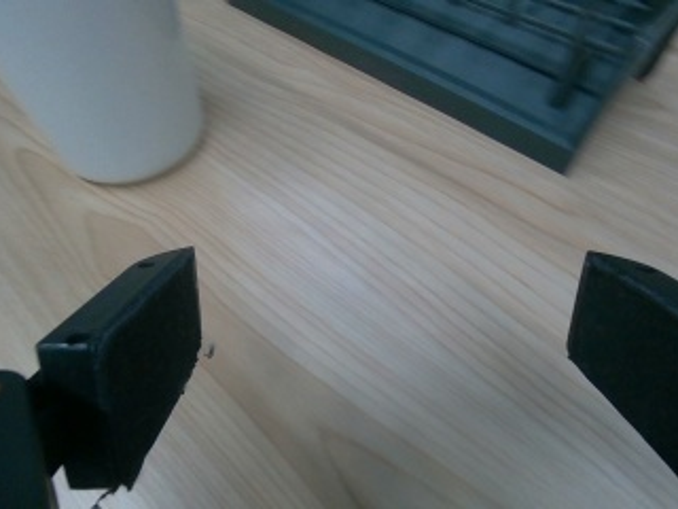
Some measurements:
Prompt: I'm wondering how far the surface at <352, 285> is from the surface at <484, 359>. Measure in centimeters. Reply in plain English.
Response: approx 5.0 centimetres

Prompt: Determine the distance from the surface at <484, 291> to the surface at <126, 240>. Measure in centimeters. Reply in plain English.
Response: I get 13.5 centimetres.

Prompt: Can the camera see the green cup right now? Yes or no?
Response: No

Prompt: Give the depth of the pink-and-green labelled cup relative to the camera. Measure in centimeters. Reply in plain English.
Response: This image doesn't seem to have a pink-and-green labelled cup in it.

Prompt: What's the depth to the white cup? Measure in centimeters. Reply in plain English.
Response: I'd estimate 15.2 centimetres.

